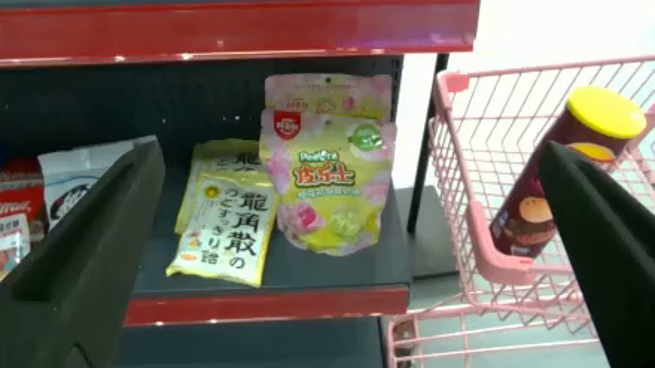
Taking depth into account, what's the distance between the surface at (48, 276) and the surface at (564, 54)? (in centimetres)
The estimated distance from the surface at (564, 54) to the surface at (48, 276) is 239.9 cm.
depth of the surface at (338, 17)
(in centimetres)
The camera sees the surface at (338, 17) at a depth of 36.2 cm.
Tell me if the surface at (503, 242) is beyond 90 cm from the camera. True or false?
False.
